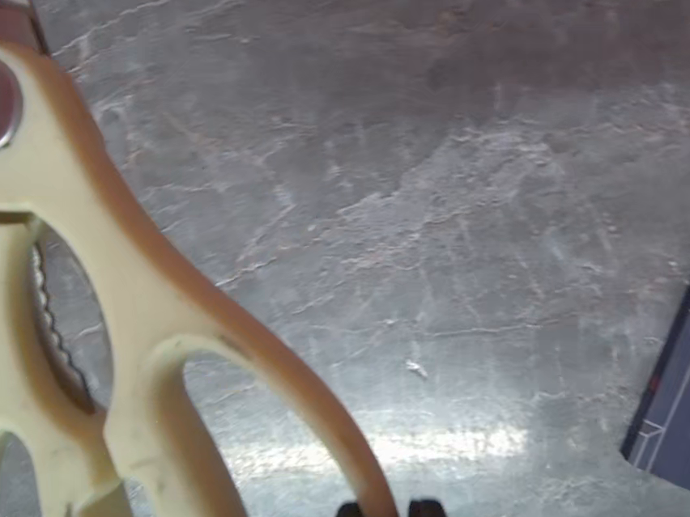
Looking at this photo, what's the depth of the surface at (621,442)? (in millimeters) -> 245 mm.
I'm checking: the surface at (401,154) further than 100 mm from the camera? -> Yes.
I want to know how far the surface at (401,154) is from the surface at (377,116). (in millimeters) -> 19 mm.
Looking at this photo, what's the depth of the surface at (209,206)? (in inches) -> 10.2 in.
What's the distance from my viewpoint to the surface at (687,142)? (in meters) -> 0.224 m.
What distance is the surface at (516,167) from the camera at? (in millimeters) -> 236 mm.
